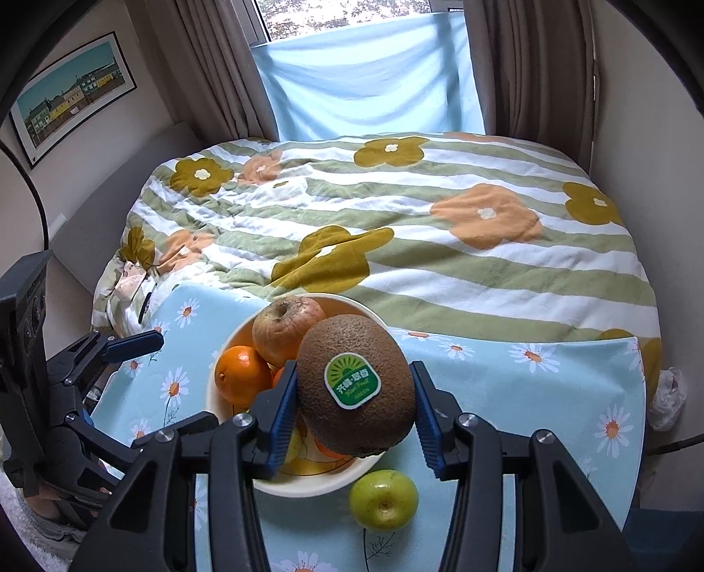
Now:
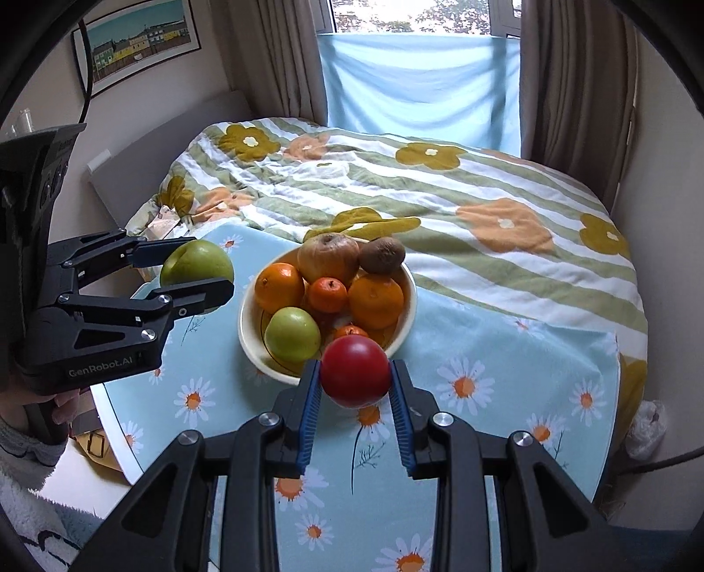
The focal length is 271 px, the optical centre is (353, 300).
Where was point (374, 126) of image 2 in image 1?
[327, 131]
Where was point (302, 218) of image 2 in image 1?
[266, 250]
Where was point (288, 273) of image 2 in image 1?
[247, 359]
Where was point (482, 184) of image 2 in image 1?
[452, 173]
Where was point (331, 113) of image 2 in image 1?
[280, 126]
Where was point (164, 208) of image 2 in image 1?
[128, 264]
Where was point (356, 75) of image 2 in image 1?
[298, 81]
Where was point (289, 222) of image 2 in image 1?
[254, 258]
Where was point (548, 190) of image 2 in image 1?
[522, 165]
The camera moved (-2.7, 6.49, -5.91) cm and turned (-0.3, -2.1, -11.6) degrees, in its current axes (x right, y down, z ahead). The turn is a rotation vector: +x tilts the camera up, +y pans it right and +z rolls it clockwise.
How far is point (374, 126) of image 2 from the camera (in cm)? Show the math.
In image 1: (327, 131)
Lens distortion: too large to triangulate
Estimated depth ≈ 133.9 cm
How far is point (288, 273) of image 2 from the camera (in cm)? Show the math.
In image 1: (247, 359)
Lens distortion: too large to triangulate
Estimated depth ≈ 29.1 cm
